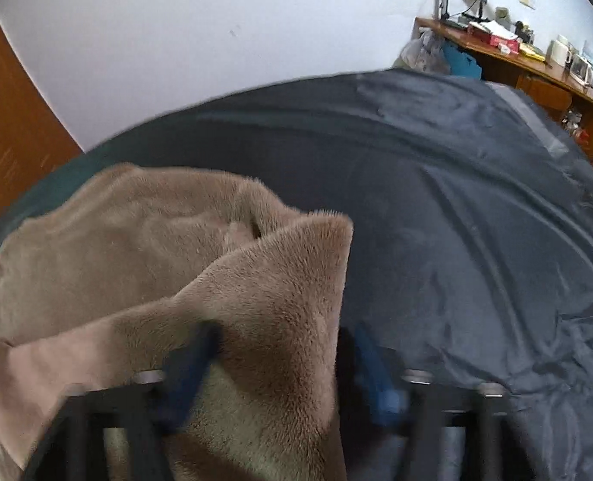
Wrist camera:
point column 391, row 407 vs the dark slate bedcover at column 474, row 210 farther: the dark slate bedcover at column 474, row 210
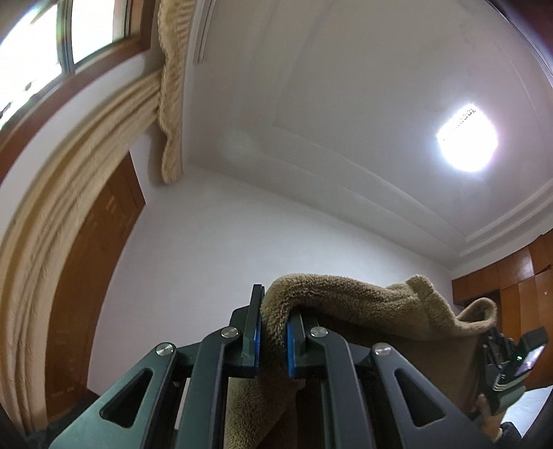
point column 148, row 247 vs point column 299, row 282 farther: point column 148, row 247
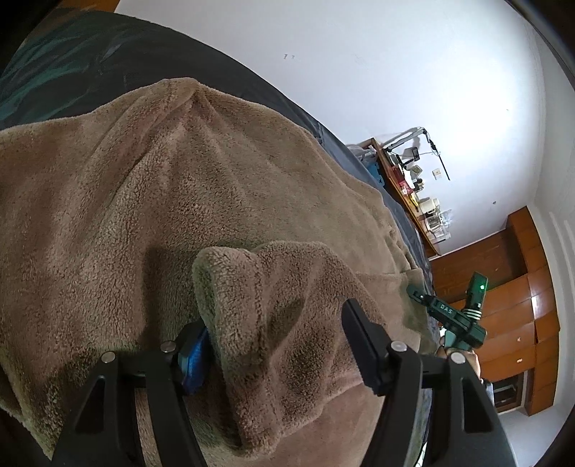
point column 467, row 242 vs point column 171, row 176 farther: point column 467, row 242
